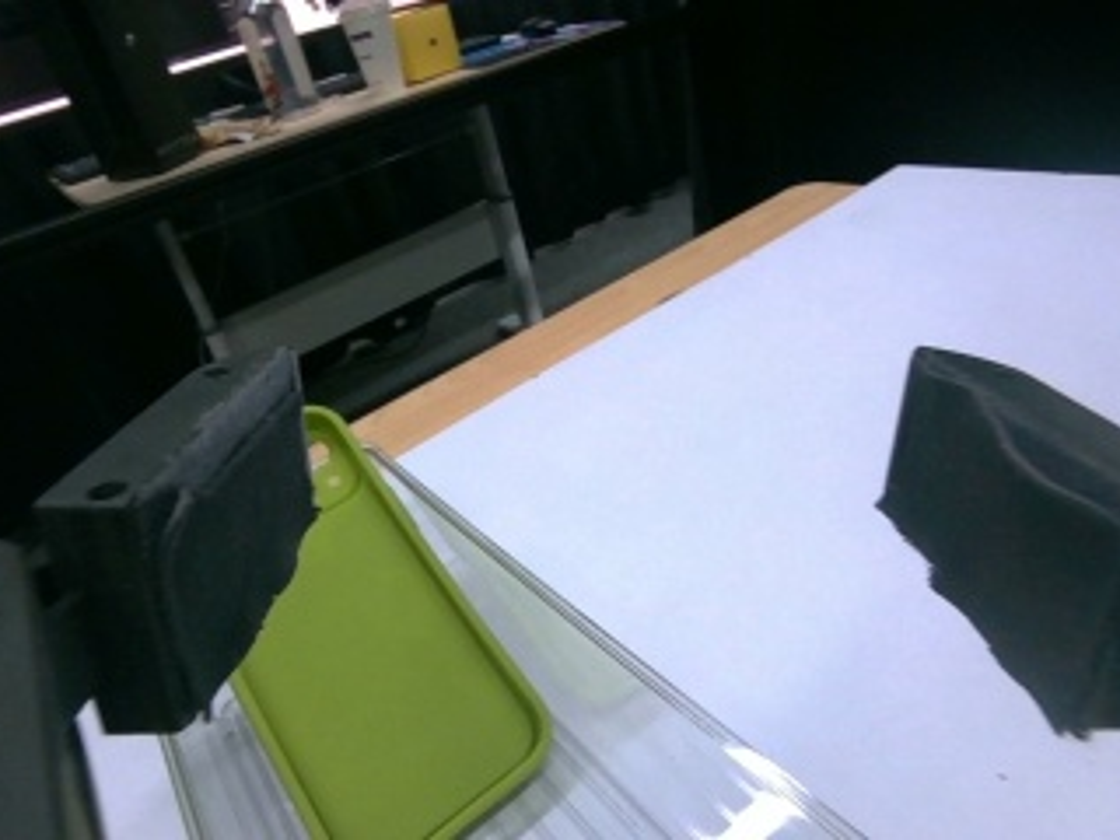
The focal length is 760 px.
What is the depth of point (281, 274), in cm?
183.0
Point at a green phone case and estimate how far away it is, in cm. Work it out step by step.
Pixel: (393, 705)
Endpoints: (249, 716), (446, 576)
Size in pixels = √((446 − 249)² + (716 − 576)²) = 242 px
Actual size ≈ 7.1 cm
Distance = focal length × actual size / size in pixels = 760 × 7.1 / 242 = 22.3 cm
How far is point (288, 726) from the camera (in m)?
0.227
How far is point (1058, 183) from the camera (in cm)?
53.6
